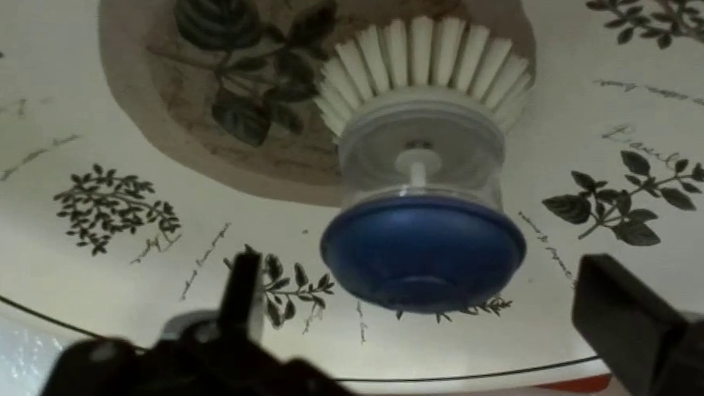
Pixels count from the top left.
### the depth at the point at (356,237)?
The camera is separated from the point at (356,237) by 0.163 meters.

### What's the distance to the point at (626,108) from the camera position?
The z-distance from the camera to the point at (626,108) is 0.204 meters.

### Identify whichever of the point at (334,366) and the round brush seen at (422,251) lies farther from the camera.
Of the two, the point at (334,366) and the round brush seen at (422,251), the farther is the point at (334,366).

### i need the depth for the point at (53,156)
The depth of the point at (53,156) is 0.236 meters.

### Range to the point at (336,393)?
The camera sees the point at (336,393) at a depth of 0.090 meters.

